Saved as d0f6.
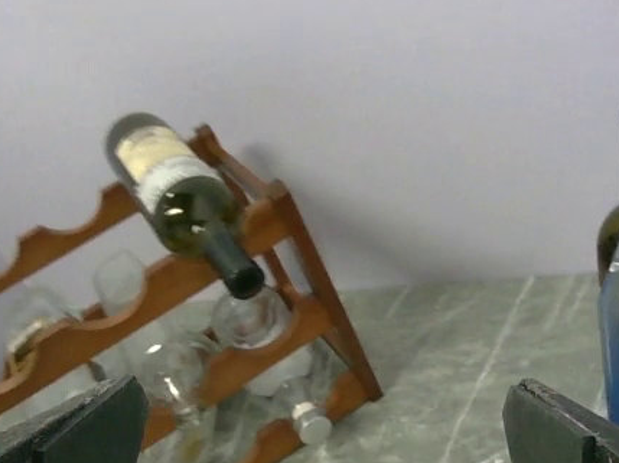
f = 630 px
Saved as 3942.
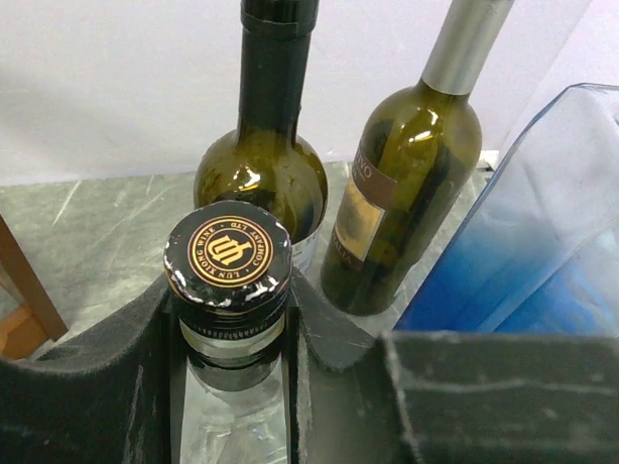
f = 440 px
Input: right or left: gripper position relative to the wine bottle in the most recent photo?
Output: left
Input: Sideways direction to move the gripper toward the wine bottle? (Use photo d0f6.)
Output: left
